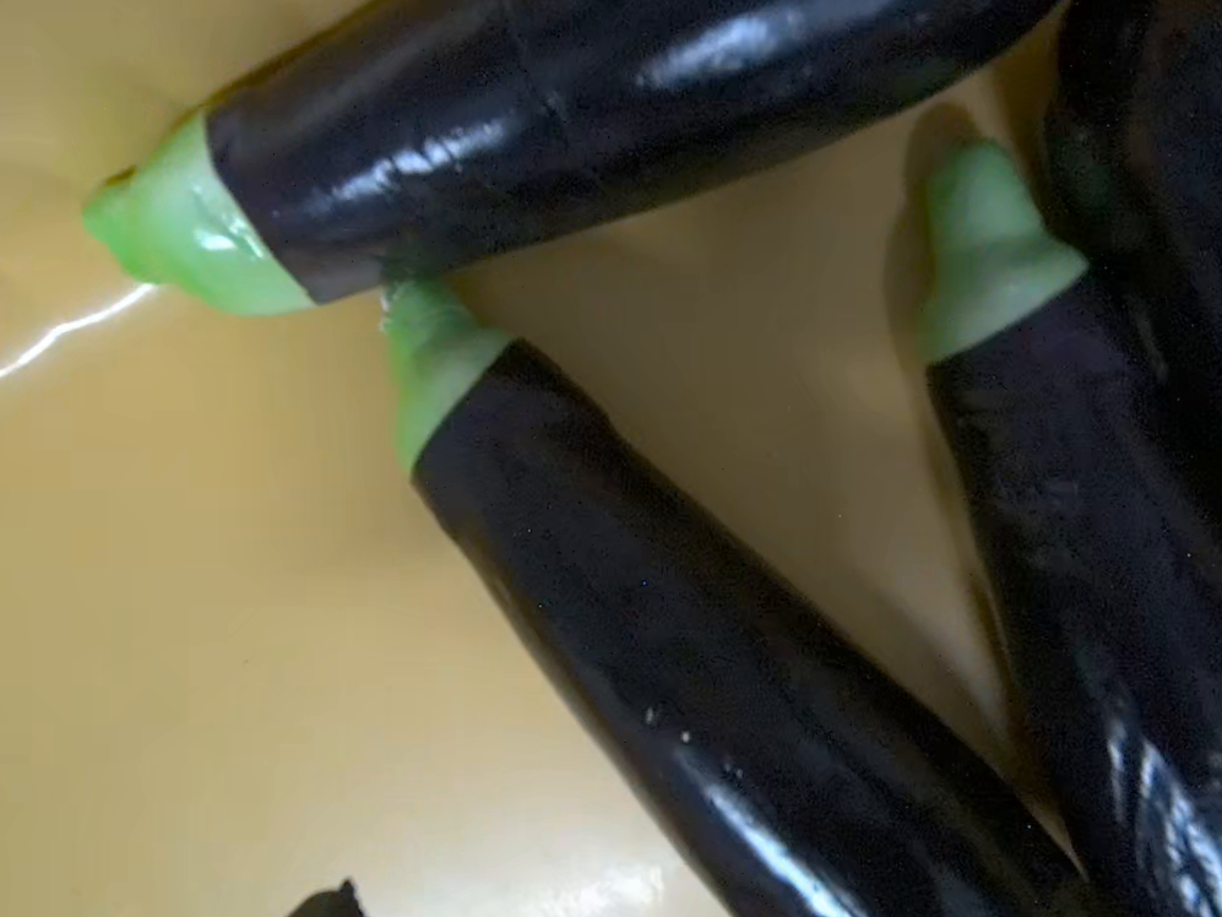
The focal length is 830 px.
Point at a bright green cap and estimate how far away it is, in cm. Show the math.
Location: (1005, 264)
Opposite edges: (924, 200), (1014, 321)
Size in pixels = sqrt((1014 - 924)^2 + (321 - 200)^2) = 151 px
True size ≈ 2.5 cm
Distance from the camera = focal length * true size / size in pixels = 830 * 2.5 / 151 = 13.7 cm
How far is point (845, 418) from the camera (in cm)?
14.6
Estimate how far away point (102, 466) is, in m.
0.144
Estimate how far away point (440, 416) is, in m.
0.121
